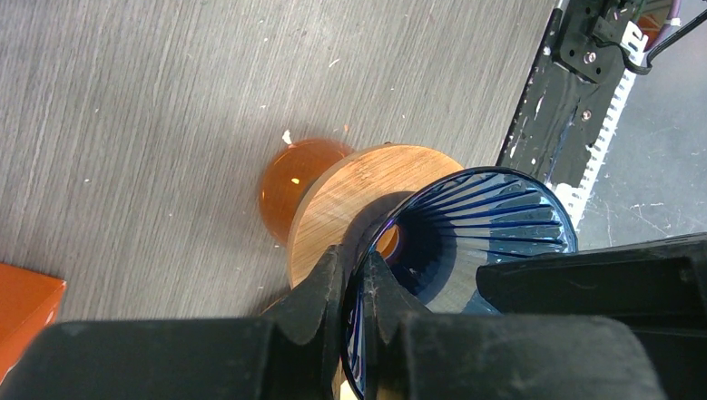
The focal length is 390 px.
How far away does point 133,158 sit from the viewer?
256 mm

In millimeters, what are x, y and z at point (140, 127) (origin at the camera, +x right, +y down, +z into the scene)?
(-138, -47, 254)

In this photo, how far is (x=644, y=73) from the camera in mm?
403

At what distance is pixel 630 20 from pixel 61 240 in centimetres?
52.7

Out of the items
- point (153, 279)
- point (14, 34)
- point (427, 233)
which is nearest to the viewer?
point (427, 233)

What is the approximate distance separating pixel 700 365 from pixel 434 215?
0.104m

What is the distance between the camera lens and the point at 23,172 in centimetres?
23.6

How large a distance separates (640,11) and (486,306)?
0.401 m

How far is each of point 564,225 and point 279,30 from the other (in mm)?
221

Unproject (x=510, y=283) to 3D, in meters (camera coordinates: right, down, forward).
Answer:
(0.062, 0.033, 0.154)

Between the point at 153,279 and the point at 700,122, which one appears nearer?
the point at 153,279

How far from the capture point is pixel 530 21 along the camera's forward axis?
348 mm

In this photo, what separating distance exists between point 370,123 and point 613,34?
0.864 ft

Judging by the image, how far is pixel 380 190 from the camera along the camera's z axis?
0.541 feet

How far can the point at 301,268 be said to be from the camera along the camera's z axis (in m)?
0.159

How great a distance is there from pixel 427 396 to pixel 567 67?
0.418 m

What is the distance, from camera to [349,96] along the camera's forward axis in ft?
0.989

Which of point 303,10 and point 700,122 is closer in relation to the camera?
point 303,10

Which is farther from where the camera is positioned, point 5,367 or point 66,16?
point 66,16

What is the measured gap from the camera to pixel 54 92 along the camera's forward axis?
0.235m

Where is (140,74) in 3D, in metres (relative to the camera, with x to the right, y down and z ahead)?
(-0.135, -0.079, 0.249)

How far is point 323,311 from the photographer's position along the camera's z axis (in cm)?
8.4

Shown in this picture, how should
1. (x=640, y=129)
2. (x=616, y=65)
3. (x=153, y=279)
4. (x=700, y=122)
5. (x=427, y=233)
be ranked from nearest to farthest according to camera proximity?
(x=427, y=233)
(x=153, y=279)
(x=616, y=65)
(x=640, y=129)
(x=700, y=122)
